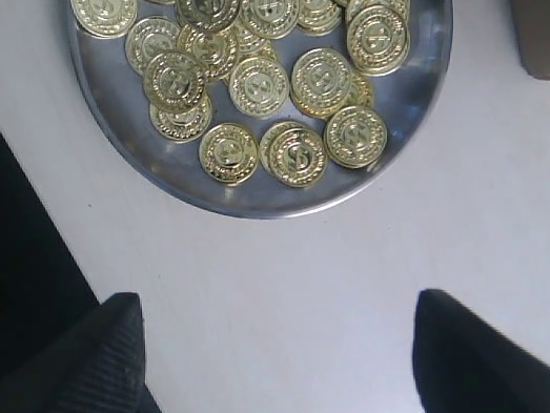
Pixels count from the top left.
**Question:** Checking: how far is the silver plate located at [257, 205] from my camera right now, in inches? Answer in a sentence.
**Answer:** The range from the camera to the silver plate located at [257, 205] is 11.6 inches.

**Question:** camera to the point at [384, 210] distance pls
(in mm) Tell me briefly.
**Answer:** The point at [384, 210] is at a depth of 312 millimeters.

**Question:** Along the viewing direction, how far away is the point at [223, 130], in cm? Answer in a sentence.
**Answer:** The range from the camera to the point at [223, 130] is 29.1 centimeters.

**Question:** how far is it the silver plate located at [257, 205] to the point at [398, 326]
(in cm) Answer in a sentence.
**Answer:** The vector from the silver plate located at [257, 205] to the point at [398, 326] has a length of 12.0 centimeters.

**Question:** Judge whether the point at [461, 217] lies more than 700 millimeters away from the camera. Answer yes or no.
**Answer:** No

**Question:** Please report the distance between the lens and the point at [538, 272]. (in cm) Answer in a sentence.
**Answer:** Relative to the camera, the point at [538, 272] sits at a depth of 33.1 centimeters.

